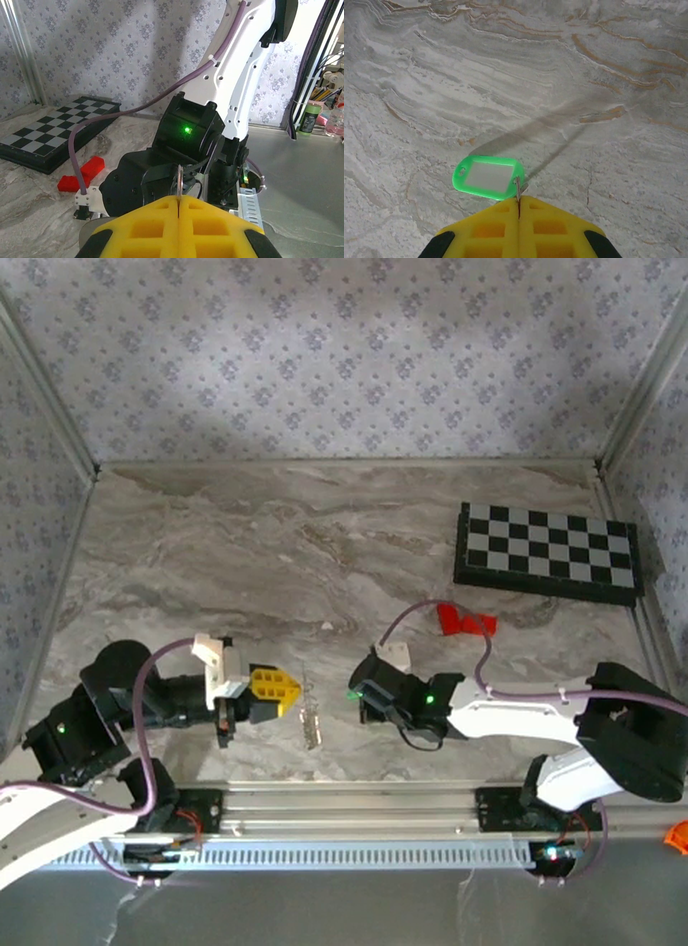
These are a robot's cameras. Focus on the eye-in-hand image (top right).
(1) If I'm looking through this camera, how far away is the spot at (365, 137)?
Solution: approx. 15.0 cm
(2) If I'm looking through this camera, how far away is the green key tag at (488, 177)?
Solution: approx. 11.7 cm
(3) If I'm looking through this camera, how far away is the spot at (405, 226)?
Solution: approx. 13.5 cm
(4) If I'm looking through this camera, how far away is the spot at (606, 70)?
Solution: approx. 11.5 cm
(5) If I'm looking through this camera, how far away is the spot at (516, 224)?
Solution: approx. 6.8 cm
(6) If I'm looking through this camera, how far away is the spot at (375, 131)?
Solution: approx. 14.9 cm
